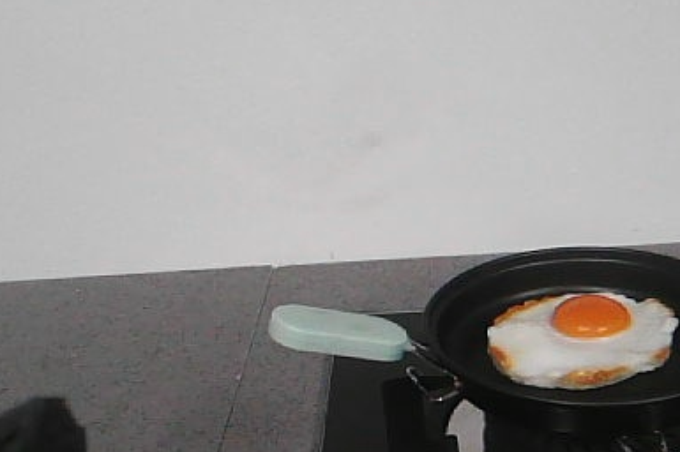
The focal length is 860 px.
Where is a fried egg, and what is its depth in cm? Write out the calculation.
Position in the image: (574, 341)
Edge pixels: (488, 340), (670, 340)
Apparent span = 670 - 488 = 182 px
Actual span: about 9.2 cm
Depth = focal length * actual span / apparent span = 860 * 9.2 / 182 = 43.5 cm
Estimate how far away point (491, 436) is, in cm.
45.4
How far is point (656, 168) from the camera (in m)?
0.699
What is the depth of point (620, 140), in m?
0.687
